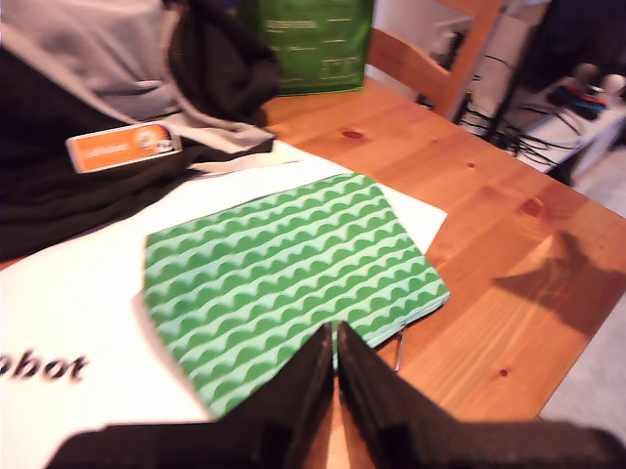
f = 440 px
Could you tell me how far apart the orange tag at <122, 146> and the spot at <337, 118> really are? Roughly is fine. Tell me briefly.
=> About 28 cm apart.
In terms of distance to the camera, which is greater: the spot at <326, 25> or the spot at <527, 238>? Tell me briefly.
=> Looks like the spot at <326, 25>.
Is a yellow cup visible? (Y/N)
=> N
